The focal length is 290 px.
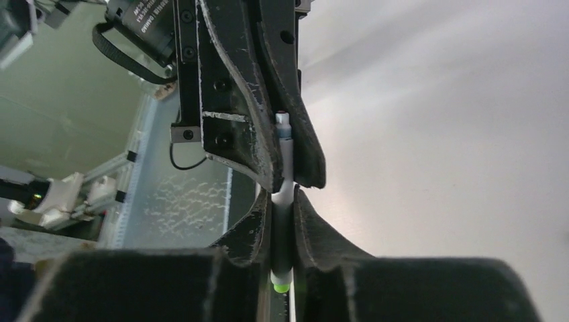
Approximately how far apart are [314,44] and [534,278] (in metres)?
0.497

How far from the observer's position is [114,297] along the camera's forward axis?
3.1 cm

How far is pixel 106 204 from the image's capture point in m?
0.775

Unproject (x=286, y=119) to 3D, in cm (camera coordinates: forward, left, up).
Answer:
(11.6, 0.0, 1.7)

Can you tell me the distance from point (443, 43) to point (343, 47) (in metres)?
0.171

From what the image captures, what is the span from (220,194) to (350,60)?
34.1cm

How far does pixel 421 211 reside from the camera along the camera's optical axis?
1.117ft

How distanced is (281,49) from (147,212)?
0.647 m

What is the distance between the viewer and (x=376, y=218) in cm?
36.8

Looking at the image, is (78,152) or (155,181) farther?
(78,152)

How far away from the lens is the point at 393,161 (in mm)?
385

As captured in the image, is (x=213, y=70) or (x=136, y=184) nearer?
(x=213, y=70)

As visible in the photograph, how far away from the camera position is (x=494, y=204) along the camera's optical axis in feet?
0.993

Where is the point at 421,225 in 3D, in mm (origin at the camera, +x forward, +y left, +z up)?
(335, -156, -75)

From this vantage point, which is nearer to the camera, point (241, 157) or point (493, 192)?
point (241, 157)

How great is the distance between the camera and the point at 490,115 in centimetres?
34.0

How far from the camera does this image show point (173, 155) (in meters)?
0.710

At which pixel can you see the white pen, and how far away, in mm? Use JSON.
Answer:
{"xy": [286, 151], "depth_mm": 109}
